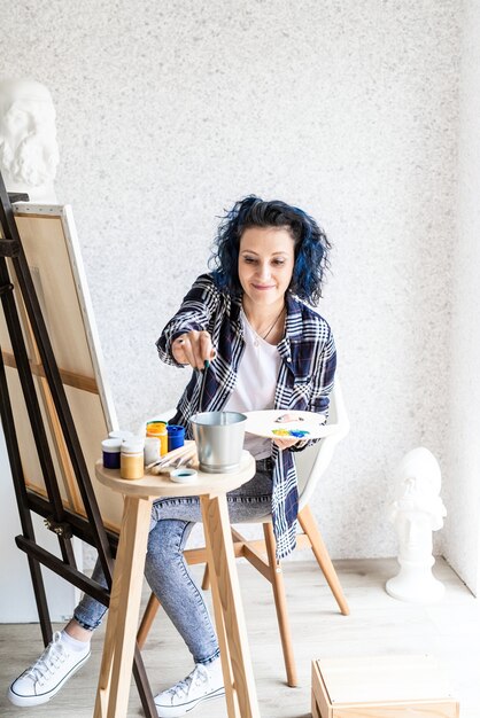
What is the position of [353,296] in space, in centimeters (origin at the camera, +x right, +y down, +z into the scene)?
(37, -20, 289)

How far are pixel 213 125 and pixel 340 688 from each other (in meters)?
1.67

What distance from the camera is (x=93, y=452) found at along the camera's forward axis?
201 centimetres

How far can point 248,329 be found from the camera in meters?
2.19

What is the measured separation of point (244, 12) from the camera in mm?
2684

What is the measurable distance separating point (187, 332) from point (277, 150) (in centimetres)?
109

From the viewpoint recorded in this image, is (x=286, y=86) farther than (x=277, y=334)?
Yes

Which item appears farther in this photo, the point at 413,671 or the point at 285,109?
the point at 285,109

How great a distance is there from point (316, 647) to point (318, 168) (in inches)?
56.5

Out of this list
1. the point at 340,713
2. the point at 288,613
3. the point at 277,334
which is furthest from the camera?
the point at 288,613

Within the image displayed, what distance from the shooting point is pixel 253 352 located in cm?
219

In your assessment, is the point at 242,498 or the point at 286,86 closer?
the point at 242,498

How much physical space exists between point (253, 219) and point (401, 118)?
91 cm

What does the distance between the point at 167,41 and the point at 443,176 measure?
961 mm

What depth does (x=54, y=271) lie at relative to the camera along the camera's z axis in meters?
1.83

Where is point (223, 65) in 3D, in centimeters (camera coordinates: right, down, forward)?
(-5, -89, 270)

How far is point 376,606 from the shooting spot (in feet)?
8.78

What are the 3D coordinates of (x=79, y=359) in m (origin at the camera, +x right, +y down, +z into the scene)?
(-0.34, 0.00, 1.88)

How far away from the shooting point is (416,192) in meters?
2.85

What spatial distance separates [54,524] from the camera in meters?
2.07

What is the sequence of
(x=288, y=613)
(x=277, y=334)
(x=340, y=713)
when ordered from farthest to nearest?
(x=288, y=613)
(x=277, y=334)
(x=340, y=713)

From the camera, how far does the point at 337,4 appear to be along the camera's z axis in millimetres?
2709

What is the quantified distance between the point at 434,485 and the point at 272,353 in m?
0.87
